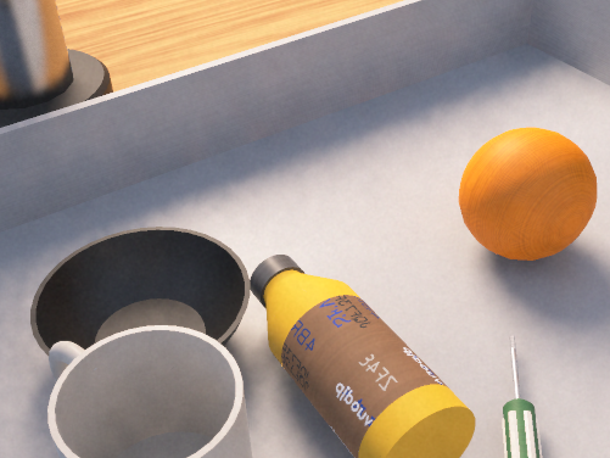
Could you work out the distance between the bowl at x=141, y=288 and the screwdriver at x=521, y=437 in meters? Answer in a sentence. The distance from the bowl at x=141, y=288 to the screwdriver at x=521, y=437 is 0.234 metres.
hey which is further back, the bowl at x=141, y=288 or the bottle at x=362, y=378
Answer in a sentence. Out of the bowl at x=141, y=288 and the bottle at x=362, y=378, the one further from the camera is the bowl.
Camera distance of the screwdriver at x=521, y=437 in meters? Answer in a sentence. From the look of it, the screwdriver at x=521, y=437 is 0.394 metres from the camera.
